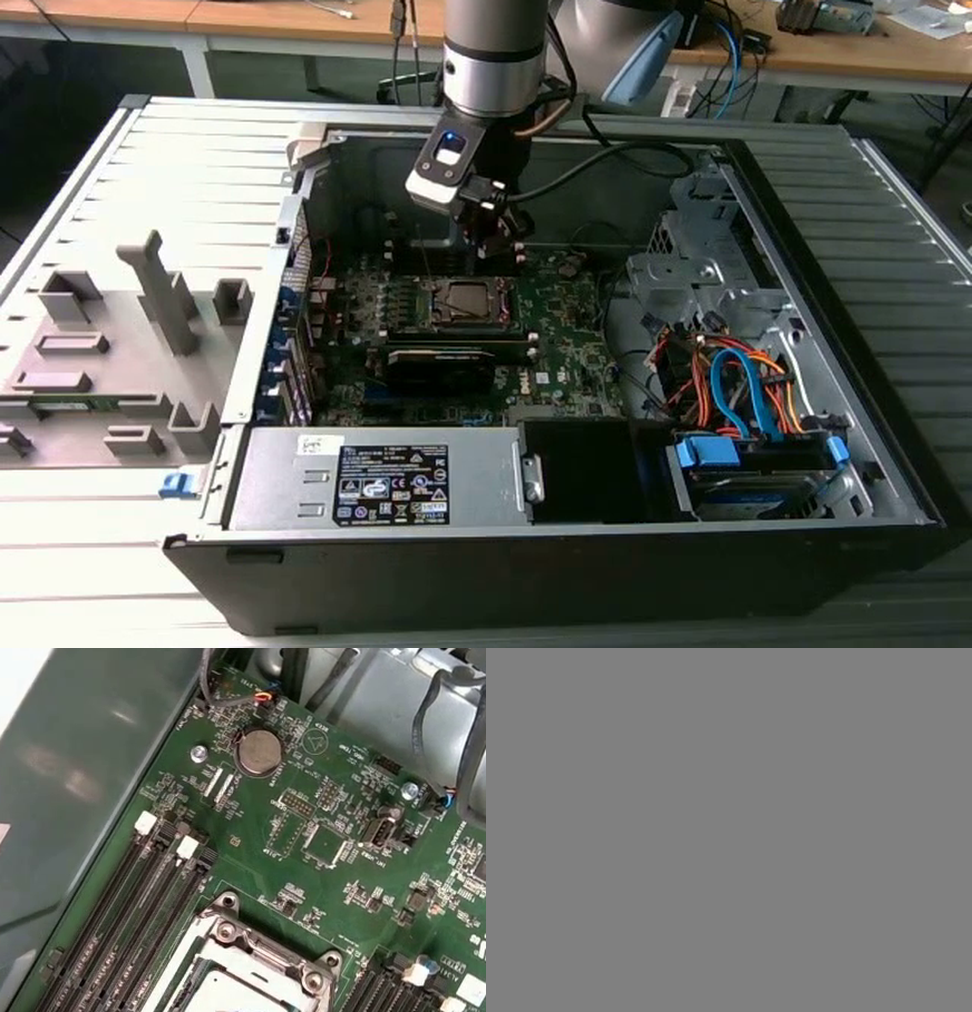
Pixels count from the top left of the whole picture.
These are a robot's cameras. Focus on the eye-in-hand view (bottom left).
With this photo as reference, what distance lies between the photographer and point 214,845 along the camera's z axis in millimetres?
204

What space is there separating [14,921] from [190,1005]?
8.9 centimetres

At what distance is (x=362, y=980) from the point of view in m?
0.205

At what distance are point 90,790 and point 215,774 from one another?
0.072 m

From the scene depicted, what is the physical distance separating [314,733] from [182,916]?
10.6cm

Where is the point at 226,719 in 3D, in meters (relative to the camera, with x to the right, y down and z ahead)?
(-0.008, -0.051, 0.207)

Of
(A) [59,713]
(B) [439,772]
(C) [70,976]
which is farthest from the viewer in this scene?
(B) [439,772]

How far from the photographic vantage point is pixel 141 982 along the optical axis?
195mm

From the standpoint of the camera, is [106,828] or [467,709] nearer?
[106,828]

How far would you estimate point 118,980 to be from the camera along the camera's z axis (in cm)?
19.6

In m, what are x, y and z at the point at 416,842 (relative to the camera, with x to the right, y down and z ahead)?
(0.081, 0.006, 0.213)

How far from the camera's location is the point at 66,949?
0.641 feet

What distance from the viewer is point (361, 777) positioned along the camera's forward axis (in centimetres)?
21.3

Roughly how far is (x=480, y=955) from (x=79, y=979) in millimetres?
189

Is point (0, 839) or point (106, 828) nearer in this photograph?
point (0, 839)

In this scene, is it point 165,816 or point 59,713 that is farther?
point 165,816

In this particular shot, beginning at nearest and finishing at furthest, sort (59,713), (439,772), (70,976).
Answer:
(59,713) → (70,976) → (439,772)

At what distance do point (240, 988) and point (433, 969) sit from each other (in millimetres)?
88

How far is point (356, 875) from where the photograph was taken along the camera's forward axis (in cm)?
21.1

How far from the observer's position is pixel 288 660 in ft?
0.725

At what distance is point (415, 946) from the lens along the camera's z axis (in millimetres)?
212

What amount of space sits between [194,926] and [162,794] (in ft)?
0.206

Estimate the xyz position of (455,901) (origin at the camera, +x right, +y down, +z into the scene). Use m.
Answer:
(0.100, 0.034, 0.215)
